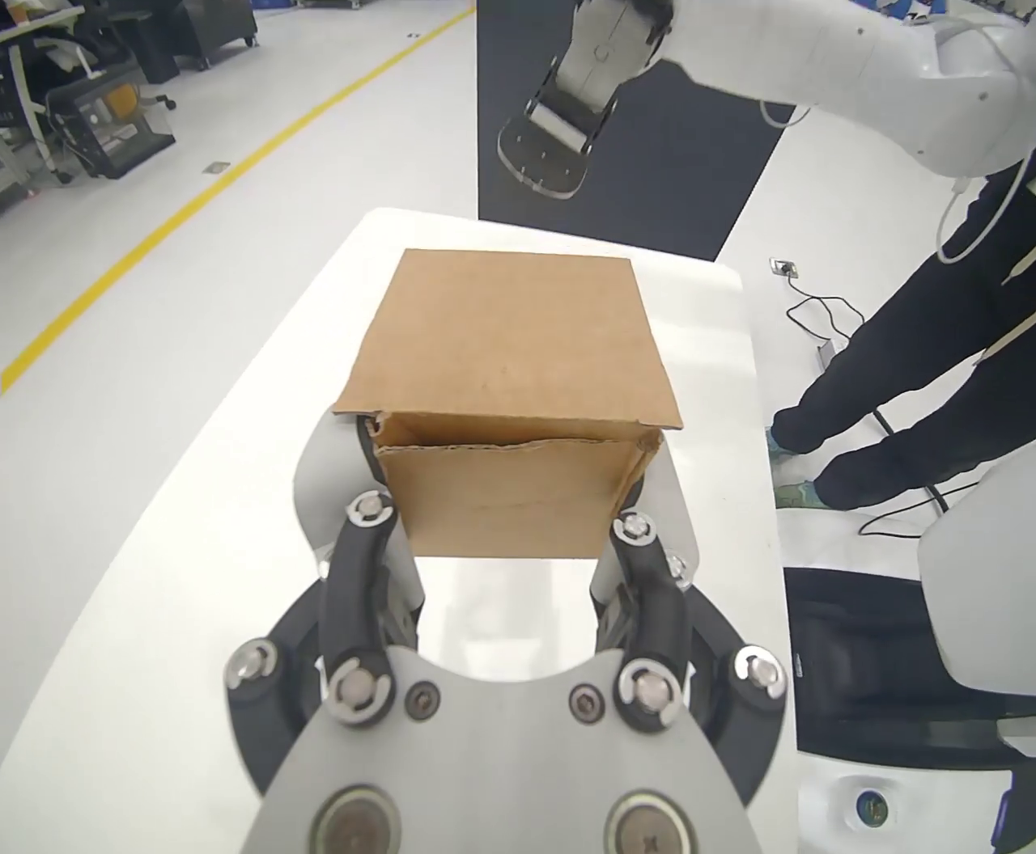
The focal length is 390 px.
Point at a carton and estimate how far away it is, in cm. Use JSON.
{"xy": [509, 340], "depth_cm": 10.9}
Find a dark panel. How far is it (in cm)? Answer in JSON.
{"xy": [616, 161], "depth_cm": 98.0}
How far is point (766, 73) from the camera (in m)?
0.290
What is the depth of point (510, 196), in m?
1.109
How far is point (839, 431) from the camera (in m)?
1.007
